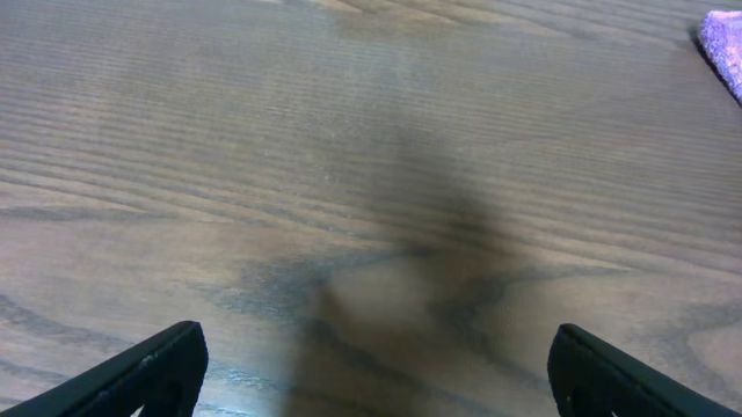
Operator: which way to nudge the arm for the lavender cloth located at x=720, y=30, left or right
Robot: Pretty sure it's right.
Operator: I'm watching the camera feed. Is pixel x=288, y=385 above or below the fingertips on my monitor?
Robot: Pixel x=288, y=385 appears below the fingertips in the 2D image.
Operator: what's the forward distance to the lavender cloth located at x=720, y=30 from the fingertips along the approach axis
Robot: 9.4 in in the pointing direction.
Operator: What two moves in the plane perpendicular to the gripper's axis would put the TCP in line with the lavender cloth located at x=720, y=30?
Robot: It's 10.1 in to the right and 2.7 in up.
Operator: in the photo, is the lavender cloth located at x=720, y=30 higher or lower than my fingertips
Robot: In the photo, the lavender cloth located at x=720, y=30 appears higher than the fingertips.
